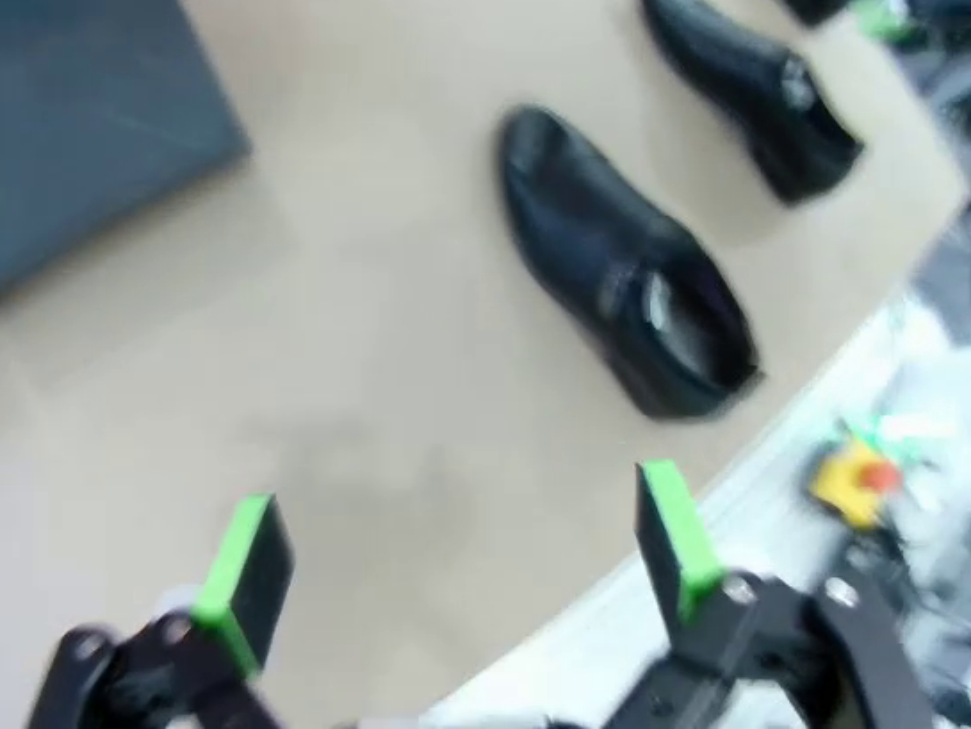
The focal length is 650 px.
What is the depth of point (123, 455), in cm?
38.7
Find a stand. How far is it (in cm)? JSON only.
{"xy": [40, 107], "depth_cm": 34.3}
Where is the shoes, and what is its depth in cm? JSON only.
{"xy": [626, 284], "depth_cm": 40.5}
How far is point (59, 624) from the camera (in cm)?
34.9
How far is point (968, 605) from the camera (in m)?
0.617
